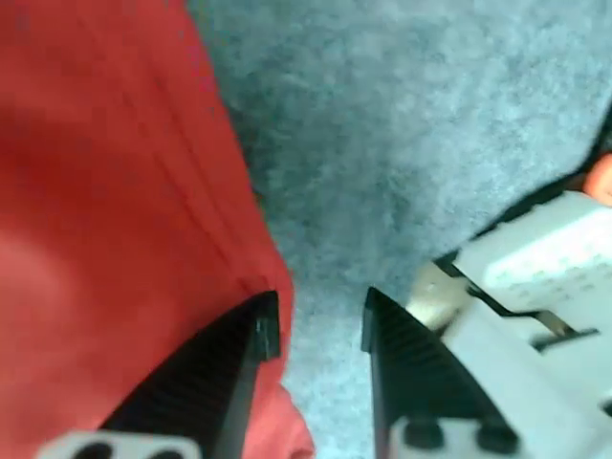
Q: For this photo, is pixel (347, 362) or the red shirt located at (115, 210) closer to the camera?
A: the red shirt located at (115, 210)
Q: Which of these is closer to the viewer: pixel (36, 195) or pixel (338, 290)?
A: pixel (36, 195)
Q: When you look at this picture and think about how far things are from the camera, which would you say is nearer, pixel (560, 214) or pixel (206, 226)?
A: pixel (206, 226)
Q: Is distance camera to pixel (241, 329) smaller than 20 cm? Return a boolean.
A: true
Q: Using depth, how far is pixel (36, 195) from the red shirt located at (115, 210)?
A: 1.6 cm
